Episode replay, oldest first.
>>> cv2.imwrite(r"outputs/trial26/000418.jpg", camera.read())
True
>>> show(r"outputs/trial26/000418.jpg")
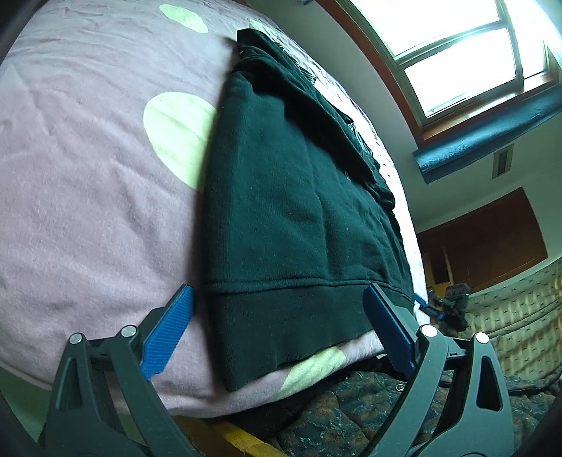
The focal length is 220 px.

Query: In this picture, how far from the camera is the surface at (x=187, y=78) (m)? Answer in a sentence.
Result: The z-distance from the camera to the surface at (x=187, y=78) is 0.17m.
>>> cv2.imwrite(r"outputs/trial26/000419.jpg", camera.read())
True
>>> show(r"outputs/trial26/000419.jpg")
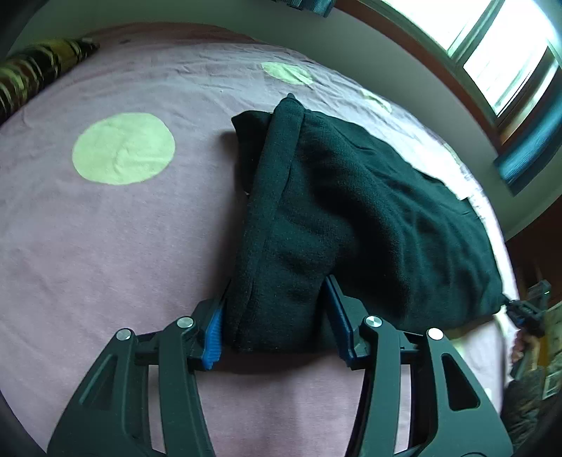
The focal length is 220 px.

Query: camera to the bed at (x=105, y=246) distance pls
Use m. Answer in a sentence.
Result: The distance from the camera to the bed at (x=105, y=246) is 0.11m.
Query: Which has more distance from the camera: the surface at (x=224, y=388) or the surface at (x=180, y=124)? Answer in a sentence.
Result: Ranking the surface at (x=180, y=124) and the surface at (x=224, y=388) by depth, the farther comes out as the surface at (x=180, y=124).
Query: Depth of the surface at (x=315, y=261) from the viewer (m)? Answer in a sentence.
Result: From the viewpoint of this photo, the surface at (x=315, y=261) is 0.11m away.
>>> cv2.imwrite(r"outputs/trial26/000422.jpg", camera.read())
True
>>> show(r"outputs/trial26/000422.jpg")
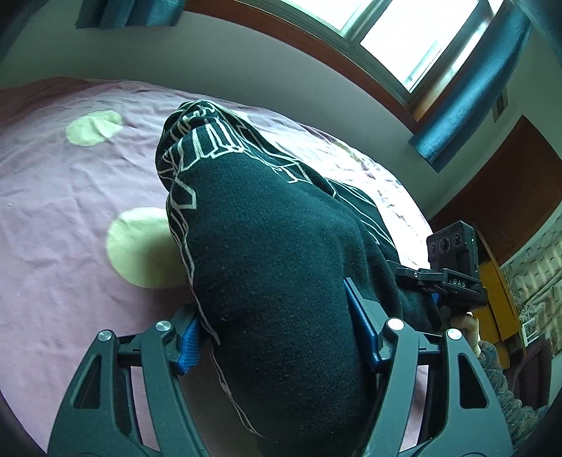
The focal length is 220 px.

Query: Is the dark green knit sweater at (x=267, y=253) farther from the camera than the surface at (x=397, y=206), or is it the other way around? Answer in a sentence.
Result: Of the dark green knit sweater at (x=267, y=253) and the surface at (x=397, y=206), the one with the larger depth is the surface at (x=397, y=206).
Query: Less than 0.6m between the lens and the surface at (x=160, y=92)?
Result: yes
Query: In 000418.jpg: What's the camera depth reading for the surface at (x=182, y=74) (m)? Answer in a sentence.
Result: The estimated depth of the surface at (x=182, y=74) from the camera is 0.17m.
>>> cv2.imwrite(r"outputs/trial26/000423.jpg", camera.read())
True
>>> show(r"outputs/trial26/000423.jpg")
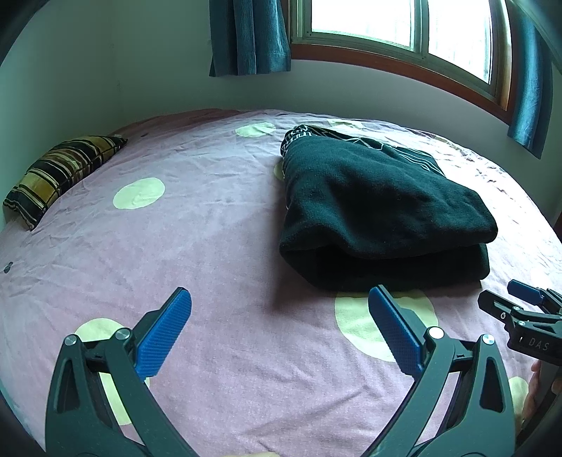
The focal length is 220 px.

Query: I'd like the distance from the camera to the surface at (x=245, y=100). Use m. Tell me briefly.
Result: The camera is separated from the surface at (x=245, y=100) by 0.77m.
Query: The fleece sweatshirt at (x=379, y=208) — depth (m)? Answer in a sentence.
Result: Relative to the camera, the fleece sweatshirt at (x=379, y=208) sits at a depth of 0.20m.
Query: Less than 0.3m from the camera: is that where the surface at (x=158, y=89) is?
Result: no
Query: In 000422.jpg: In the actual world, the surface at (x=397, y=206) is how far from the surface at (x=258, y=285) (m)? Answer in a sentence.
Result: The surface at (x=258, y=285) lies at a distance from the surface at (x=397, y=206) of about 0.67m.
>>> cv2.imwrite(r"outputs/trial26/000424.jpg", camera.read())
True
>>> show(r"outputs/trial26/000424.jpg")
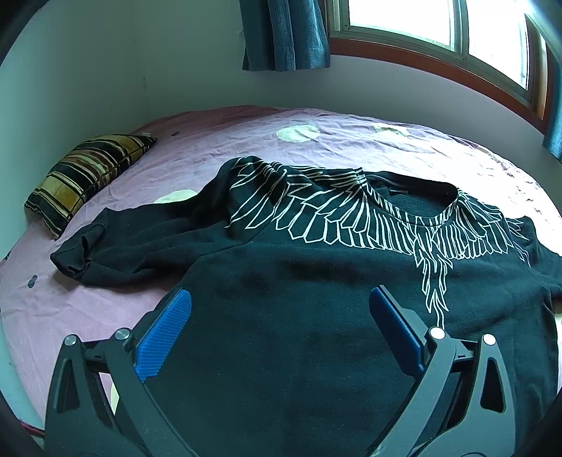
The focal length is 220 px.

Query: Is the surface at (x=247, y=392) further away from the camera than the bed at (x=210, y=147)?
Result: no
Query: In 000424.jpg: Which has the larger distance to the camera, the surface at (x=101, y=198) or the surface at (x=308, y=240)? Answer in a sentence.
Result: Of the surface at (x=101, y=198) and the surface at (x=308, y=240), the one farther from the camera is the surface at (x=101, y=198).
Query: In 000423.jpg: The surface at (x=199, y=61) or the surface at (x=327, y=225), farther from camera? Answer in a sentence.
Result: Between the surface at (x=199, y=61) and the surface at (x=327, y=225), the more distant from the lens is the surface at (x=199, y=61).
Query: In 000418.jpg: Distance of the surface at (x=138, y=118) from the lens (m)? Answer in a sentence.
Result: The surface at (x=138, y=118) has a depth from the camera of 0.12m.
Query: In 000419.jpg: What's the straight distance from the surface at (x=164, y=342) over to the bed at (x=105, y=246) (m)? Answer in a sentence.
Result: Taking depth into account, the surface at (x=164, y=342) and the bed at (x=105, y=246) are 0.09m apart.
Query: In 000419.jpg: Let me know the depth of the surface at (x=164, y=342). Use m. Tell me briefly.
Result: The surface at (x=164, y=342) appears at a camera distance of 0.06m.
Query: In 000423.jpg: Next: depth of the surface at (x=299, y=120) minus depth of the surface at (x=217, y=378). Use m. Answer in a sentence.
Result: The distance from the camera to the surface at (x=299, y=120) minus the distance to the surface at (x=217, y=378) comes out to 0.45m.
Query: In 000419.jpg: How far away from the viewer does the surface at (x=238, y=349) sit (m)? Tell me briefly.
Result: The camera is separated from the surface at (x=238, y=349) by 0.09m.
